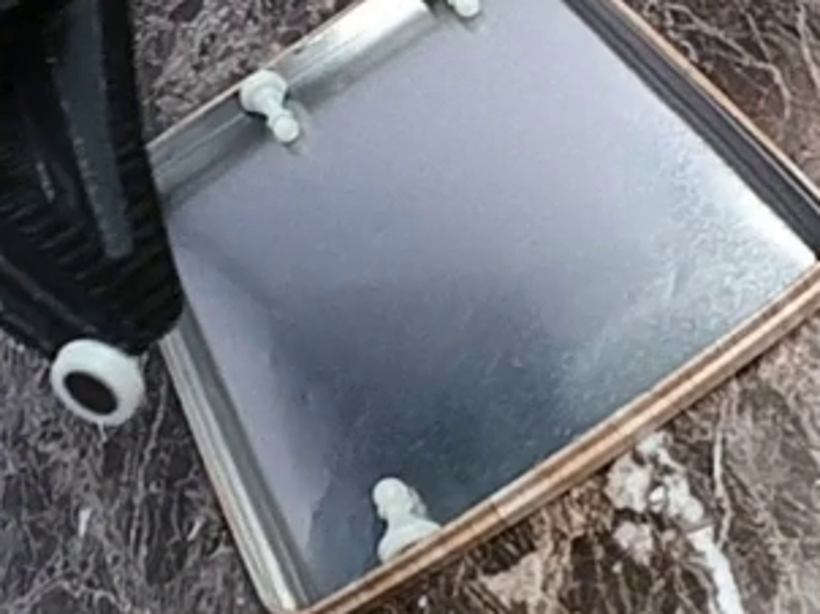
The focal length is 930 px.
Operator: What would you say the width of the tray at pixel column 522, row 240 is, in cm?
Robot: 17.1 cm.
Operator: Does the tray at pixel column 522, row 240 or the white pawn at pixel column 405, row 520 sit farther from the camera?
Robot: The tray.
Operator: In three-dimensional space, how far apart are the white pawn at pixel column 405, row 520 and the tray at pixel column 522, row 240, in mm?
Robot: 81 mm.
